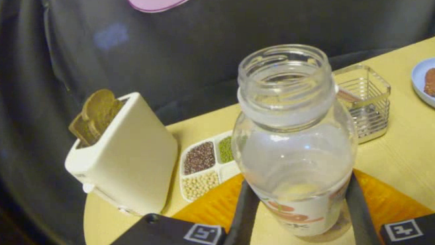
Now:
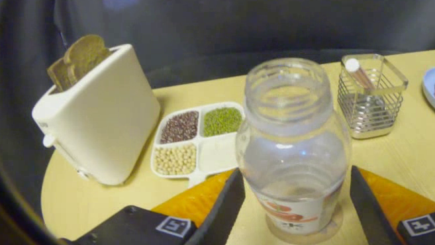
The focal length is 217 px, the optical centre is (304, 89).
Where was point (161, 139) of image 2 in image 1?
[185, 170]
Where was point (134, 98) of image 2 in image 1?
[153, 139]
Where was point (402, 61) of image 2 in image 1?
[392, 59]
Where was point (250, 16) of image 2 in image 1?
[240, 41]
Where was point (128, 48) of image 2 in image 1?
[137, 95]
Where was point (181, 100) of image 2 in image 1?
[194, 133]
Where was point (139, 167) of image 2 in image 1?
[171, 197]
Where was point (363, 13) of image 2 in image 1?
[346, 19]
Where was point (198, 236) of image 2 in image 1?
[230, 243]
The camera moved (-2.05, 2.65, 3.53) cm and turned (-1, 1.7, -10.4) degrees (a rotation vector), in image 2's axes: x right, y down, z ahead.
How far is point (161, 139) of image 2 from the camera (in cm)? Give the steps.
Match in image 1: (185, 170)
Lens distortion: too large to triangulate
Depth by eye ~ 25.7 cm
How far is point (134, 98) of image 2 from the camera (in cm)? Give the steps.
Match in image 1: (153, 139)
Lens distortion: too large to triangulate
Depth by eye ~ 26.2 cm
